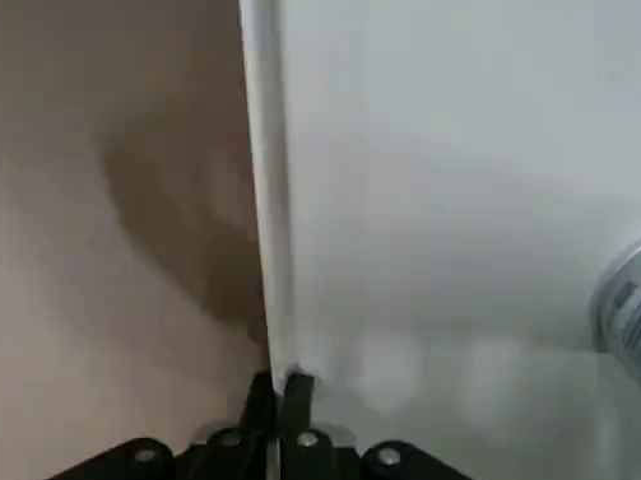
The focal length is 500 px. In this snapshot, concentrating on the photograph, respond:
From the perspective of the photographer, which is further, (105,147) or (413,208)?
(413,208)

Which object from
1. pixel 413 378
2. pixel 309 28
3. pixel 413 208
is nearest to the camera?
pixel 309 28

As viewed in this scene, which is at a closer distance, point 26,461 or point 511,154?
point 511,154

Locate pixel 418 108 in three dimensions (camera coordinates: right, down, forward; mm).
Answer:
(26, -35, 134)

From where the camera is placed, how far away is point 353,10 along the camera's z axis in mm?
123

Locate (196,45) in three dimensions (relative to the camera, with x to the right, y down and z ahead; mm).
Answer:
(-29, -46, 116)

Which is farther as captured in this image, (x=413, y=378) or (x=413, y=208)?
(x=413, y=378)

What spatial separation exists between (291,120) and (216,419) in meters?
0.109

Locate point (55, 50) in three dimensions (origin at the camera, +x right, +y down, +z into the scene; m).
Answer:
(-0.062, -0.045, 0.114)

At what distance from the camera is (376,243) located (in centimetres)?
15.0

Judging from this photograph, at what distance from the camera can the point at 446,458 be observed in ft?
0.609

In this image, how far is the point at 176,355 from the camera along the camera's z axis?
16.0cm

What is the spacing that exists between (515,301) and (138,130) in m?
0.124

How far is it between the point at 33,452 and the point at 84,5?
15.7cm

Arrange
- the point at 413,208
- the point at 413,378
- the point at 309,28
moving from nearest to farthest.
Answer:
1. the point at 309,28
2. the point at 413,208
3. the point at 413,378

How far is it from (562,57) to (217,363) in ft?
0.444

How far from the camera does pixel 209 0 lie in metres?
0.111

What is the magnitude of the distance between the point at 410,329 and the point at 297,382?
0.143 ft

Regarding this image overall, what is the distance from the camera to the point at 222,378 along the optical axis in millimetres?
166

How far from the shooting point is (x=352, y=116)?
0.134m

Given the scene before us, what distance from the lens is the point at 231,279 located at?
148mm

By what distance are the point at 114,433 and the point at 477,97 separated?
0.165m

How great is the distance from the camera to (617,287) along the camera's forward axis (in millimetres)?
154
